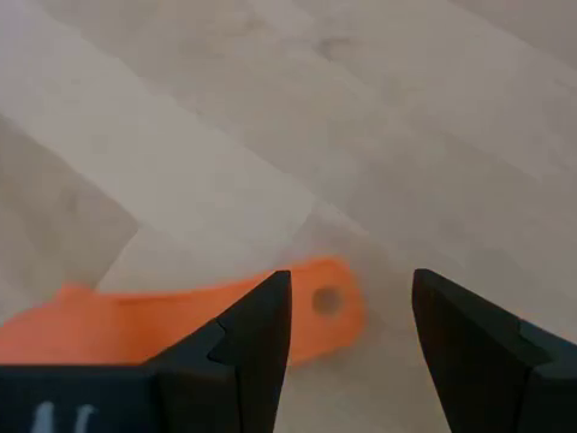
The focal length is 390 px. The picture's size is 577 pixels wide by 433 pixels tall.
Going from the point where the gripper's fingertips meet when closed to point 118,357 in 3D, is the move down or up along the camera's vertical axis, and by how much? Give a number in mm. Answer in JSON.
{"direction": "down", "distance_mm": 26}

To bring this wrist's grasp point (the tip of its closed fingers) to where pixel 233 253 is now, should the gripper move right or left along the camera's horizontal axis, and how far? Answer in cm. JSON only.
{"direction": "left", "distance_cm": 3.7}

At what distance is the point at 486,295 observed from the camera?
12.3 centimetres

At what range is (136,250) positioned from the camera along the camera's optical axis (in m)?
0.15

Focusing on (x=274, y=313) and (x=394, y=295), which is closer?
(x=274, y=313)

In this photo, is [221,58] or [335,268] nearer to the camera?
[335,268]

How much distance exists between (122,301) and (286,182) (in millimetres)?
70

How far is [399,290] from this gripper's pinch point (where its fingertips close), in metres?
0.03

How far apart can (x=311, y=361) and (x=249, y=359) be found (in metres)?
0.07

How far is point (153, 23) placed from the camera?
16.5 cm

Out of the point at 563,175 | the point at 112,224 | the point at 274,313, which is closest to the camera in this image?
the point at 274,313

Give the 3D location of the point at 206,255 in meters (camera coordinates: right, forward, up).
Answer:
(-0.029, 0.141, -0.014)

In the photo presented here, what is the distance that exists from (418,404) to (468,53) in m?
0.12

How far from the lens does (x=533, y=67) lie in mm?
135

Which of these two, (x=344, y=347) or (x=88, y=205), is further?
(x=88, y=205)

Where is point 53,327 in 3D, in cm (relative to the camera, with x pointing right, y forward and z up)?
(-7.7, 13.2, -3.7)

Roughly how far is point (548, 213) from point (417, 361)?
6.6 cm

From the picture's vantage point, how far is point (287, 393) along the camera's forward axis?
0.13m

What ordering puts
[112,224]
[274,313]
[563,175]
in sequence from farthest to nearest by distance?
1. [112,224]
2. [563,175]
3. [274,313]

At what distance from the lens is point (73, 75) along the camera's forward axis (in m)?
0.17

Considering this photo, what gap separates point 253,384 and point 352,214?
0.08 metres

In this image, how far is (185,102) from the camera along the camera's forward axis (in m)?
0.15

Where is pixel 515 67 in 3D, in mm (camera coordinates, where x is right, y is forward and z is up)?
(83, 136, 54)

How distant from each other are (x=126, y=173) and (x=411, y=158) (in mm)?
107

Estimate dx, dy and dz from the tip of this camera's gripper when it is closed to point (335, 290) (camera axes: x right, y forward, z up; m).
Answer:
(-0.001, 0.022, -0.006)

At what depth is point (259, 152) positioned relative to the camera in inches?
5.73

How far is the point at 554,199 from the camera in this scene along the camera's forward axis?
12.5 centimetres
